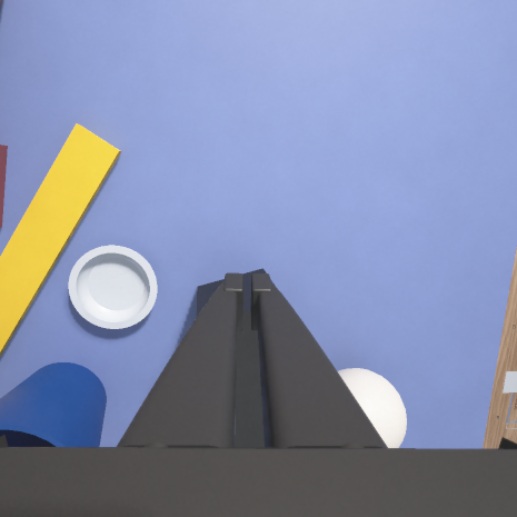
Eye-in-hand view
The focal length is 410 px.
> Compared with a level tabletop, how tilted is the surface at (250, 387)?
0°
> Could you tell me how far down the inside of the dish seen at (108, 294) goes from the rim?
1.0 cm
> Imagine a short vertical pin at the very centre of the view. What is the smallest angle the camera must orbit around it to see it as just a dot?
14°
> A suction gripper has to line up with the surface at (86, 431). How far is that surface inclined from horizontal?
82°
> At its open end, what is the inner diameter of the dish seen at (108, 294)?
4.9 cm
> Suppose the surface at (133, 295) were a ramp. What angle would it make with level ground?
1°
